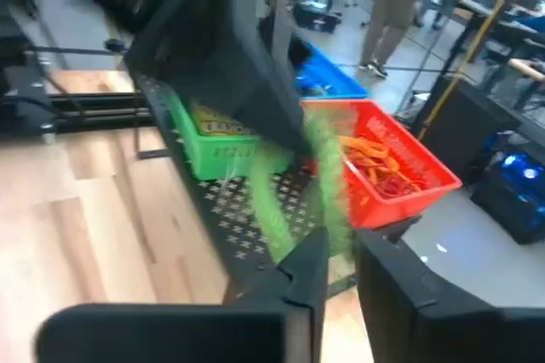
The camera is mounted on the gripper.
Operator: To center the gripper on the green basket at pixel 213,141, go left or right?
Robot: left
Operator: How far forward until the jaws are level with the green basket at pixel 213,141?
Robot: roughly 154 millimeters
